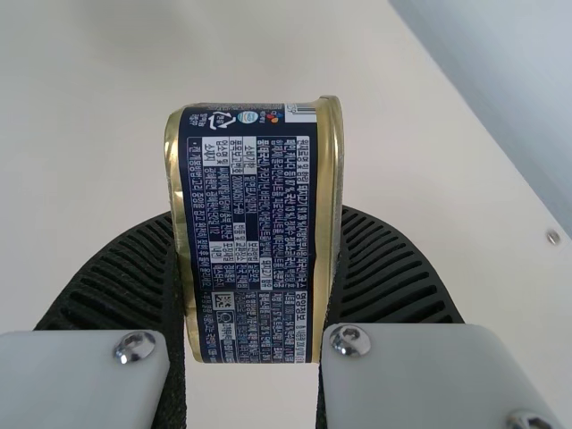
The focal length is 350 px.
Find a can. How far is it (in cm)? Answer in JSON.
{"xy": [255, 170], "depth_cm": 8.9}
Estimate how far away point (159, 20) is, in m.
0.332
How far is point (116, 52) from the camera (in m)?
0.317
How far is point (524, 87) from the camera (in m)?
0.367
